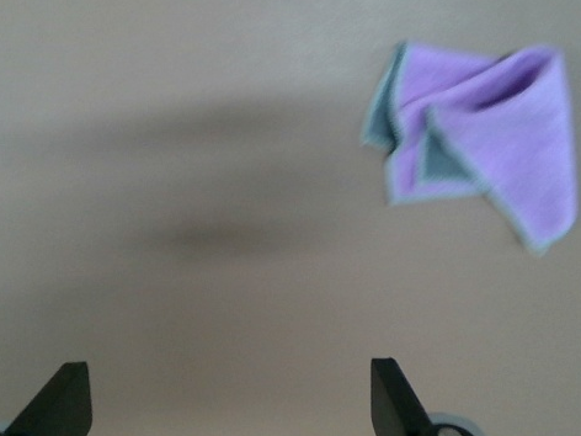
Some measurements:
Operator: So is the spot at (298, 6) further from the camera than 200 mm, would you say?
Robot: yes
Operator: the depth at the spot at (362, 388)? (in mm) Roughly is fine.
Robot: 461 mm
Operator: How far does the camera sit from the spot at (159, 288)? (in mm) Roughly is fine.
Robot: 432 mm
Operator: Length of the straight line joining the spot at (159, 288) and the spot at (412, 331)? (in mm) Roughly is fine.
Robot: 234 mm
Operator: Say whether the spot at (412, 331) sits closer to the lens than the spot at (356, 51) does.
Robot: no
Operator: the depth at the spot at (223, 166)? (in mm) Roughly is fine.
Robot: 400 mm
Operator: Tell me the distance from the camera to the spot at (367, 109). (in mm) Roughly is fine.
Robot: 388 mm
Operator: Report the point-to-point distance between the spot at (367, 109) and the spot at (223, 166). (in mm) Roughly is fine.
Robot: 128 mm
